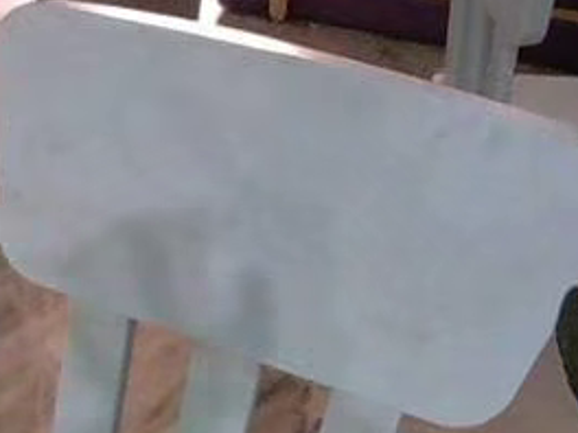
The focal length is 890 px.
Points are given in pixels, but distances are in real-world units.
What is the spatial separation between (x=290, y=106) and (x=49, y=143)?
155 millimetres

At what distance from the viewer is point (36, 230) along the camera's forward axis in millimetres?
567

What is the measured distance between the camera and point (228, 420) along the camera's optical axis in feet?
1.91

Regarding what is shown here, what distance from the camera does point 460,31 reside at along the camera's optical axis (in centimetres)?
121.5

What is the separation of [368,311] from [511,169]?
0.372ft

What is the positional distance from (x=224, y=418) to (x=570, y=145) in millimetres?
272

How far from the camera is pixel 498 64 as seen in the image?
42.27 inches

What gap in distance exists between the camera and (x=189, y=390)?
584mm

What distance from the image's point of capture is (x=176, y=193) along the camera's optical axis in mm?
531

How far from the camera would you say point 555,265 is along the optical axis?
48.5 cm

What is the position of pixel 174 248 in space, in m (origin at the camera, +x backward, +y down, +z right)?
(-0.543, 0.019, -0.070)

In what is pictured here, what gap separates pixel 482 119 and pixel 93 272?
0.26m

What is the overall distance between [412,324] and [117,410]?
0.22m

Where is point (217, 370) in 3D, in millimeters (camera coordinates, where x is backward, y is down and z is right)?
(-572, 99, -46)

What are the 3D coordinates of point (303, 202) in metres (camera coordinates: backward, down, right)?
(-0.512, -0.008, 0.008)

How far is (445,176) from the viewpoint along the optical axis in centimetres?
48.6

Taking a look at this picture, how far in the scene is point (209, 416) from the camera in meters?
0.58

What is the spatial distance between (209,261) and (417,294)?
0.12 m
